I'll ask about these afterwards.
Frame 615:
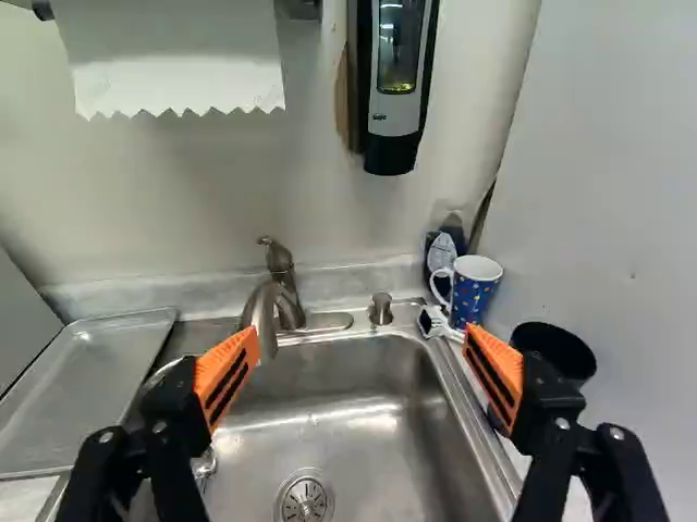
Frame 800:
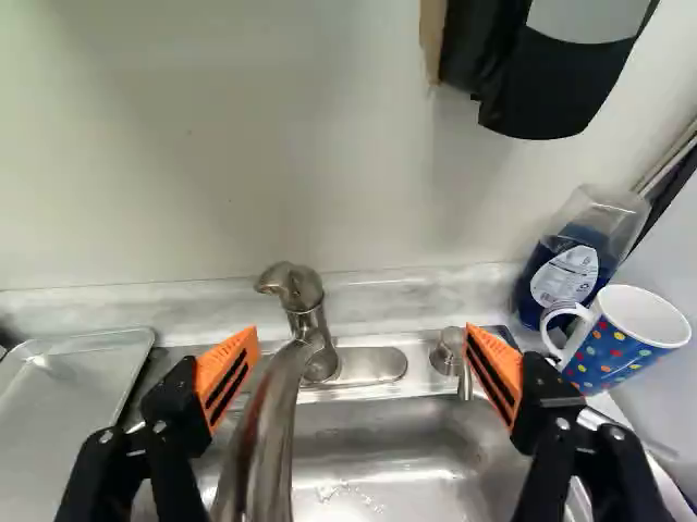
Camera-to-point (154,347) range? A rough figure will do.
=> around 41 centimetres
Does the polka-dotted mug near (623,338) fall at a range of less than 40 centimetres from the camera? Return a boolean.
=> true
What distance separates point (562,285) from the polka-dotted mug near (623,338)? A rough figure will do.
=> around 9 centimetres
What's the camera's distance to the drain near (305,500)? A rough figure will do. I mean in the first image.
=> around 50 centimetres
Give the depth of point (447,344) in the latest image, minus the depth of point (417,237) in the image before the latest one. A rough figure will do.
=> -27 centimetres
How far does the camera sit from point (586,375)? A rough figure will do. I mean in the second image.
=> around 32 centimetres
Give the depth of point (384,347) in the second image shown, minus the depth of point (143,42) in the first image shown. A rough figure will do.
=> 18 centimetres
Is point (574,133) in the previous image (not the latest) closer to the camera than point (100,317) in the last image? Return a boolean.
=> true
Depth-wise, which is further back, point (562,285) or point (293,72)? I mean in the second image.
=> point (562,285)
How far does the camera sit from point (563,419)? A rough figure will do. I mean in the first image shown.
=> around 11 centimetres
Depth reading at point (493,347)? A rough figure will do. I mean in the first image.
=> around 15 centimetres
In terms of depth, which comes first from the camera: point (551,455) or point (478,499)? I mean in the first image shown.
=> point (551,455)
